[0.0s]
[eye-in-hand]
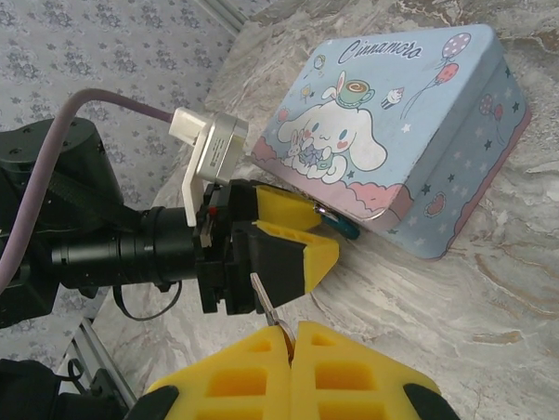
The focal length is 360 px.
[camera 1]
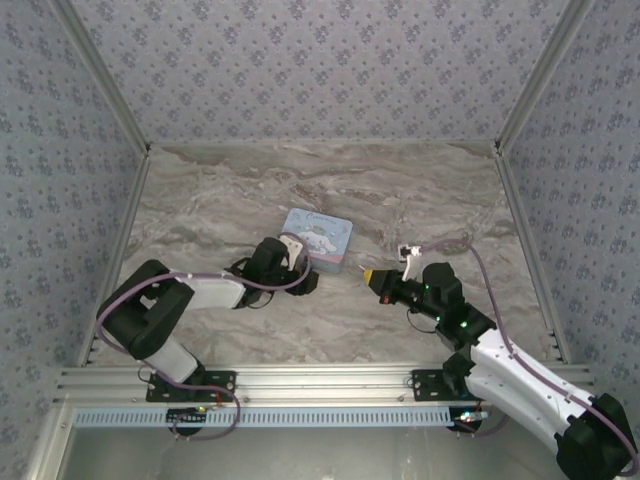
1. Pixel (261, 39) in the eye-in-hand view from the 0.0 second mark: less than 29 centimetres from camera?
no
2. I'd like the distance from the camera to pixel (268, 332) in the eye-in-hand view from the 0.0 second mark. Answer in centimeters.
around 9 centimetres
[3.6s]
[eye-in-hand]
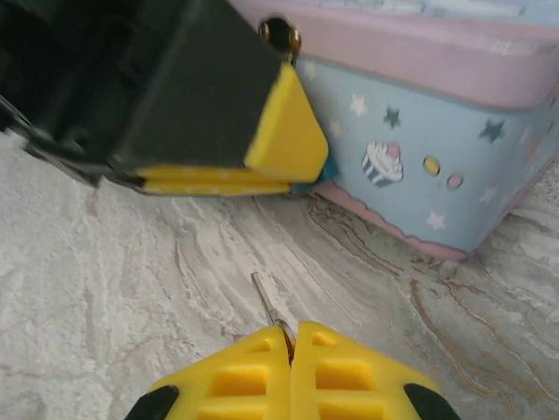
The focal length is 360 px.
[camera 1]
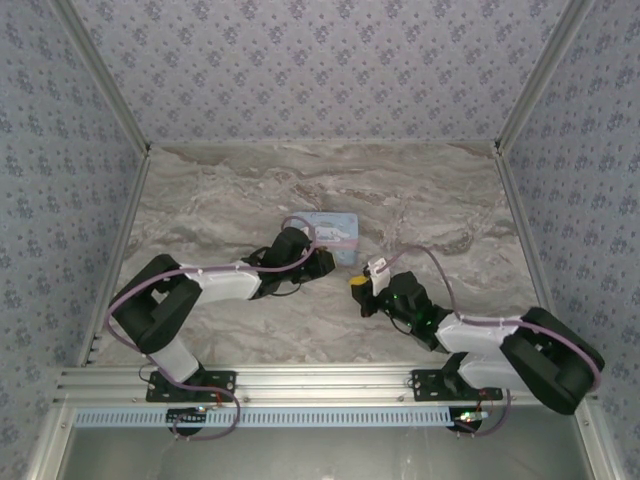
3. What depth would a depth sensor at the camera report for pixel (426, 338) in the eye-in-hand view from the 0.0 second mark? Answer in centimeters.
around 22 centimetres
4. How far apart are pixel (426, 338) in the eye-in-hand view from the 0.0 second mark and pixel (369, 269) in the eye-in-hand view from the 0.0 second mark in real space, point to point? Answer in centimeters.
around 7 centimetres
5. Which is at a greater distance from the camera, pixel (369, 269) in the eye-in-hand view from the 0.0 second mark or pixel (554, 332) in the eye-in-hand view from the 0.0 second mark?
pixel (369, 269) in the eye-in-hand view from the 0.0 second mark
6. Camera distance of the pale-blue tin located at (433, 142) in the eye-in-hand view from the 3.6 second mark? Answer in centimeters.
around 11 centimetres
